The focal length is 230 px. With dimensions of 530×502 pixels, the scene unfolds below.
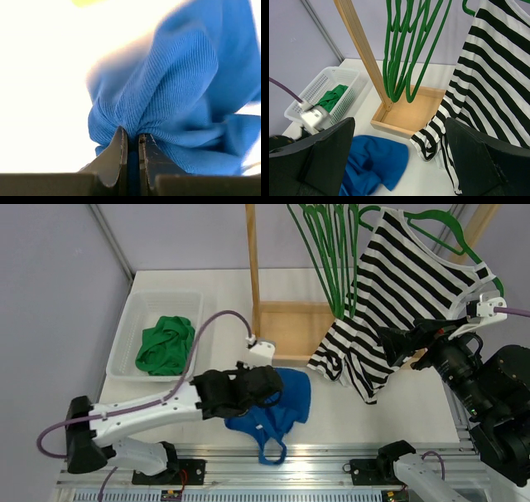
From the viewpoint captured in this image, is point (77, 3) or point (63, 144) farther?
point (63, 144)

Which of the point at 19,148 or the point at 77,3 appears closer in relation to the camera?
the point at 77,3

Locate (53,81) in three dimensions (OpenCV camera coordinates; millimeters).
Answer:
(-104, -21, 317)

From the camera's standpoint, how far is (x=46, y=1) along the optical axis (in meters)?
0.32

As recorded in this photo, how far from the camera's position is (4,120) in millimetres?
324

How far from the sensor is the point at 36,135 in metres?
0.32

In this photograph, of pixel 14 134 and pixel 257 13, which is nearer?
pixel 257 13

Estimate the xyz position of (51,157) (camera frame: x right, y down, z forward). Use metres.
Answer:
(-0.109, 0.080, 0.318)

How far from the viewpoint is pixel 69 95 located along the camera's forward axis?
0.32 meters

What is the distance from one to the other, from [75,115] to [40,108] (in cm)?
5.0

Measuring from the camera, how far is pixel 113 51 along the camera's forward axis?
0.31m

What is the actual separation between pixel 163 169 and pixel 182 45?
8.8 centimetres

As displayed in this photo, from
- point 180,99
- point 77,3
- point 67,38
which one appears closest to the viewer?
point 180,99

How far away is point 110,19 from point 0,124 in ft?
0.68

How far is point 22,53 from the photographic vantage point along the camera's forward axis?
0.32 m

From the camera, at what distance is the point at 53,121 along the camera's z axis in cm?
31.7

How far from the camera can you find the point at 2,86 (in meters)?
0.32

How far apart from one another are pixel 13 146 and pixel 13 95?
7.1 centimetres

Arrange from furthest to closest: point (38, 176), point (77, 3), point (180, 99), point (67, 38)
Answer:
point (67, 38) → point (77, 3) → point (180, 99) → point (38, 176)

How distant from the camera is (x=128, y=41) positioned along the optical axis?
306 mm

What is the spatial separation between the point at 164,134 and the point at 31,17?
27.1 centimetres

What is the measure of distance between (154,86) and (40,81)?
9.01 inches

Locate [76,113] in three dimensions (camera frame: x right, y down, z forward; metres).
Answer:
(-0.072, 0.021, 0.314)
